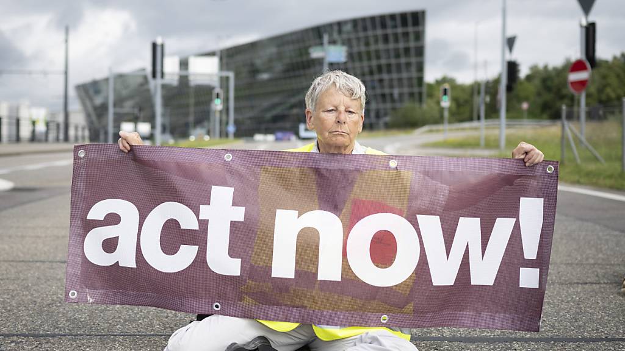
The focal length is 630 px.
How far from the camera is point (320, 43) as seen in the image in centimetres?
6975

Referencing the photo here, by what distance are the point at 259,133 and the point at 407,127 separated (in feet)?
74.5

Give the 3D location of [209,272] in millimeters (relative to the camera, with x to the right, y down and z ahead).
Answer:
(-441, 412, 2701)

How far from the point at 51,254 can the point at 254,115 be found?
74854 millimetres

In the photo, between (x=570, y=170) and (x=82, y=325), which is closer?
(x=82, y=325)

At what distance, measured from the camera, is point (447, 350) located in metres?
3.00

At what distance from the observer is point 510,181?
277 cm

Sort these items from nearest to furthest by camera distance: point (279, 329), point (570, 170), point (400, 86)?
point (279, 329) → point (570, 170) → point (400, 86)

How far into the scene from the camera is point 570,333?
322 cm

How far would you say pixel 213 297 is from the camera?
2680mm

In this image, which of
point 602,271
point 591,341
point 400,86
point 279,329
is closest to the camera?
point 279,329

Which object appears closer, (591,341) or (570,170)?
(591,341)

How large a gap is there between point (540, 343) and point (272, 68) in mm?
75315

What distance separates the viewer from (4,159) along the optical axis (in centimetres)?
2059

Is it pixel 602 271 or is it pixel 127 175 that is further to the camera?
pixel 602 271

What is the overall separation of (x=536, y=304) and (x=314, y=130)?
1227mm

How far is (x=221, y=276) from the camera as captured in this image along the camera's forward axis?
2.69 meters

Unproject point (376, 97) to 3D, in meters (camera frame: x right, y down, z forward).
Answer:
(6.65, -8.11, 66.06)

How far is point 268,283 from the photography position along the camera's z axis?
8.72ft

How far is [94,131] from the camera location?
166ft

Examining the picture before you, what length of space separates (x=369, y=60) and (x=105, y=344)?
63959mm

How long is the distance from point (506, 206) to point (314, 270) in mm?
880

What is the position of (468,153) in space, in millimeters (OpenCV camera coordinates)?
(5774, -825, 23469)
